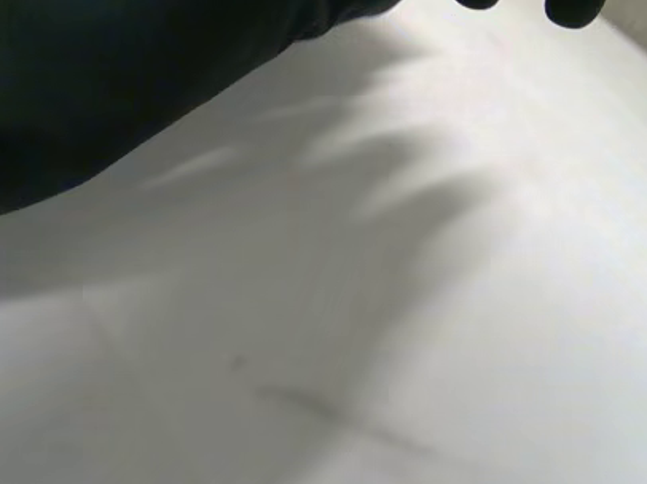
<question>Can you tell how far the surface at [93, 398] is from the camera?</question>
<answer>114 mm</answer>
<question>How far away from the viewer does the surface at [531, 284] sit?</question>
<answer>205 mm</answer>
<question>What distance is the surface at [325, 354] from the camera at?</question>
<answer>147 mm</answer>
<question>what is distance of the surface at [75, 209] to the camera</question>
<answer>140 mm</answer>
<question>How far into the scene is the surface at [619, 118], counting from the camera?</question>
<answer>365 mm</answer>
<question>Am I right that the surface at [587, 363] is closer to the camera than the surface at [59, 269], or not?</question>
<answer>nope</answer>
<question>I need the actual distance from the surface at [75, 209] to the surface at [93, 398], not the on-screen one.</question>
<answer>47 mm</answer>
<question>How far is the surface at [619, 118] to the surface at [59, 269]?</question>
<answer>334 mm</answer>
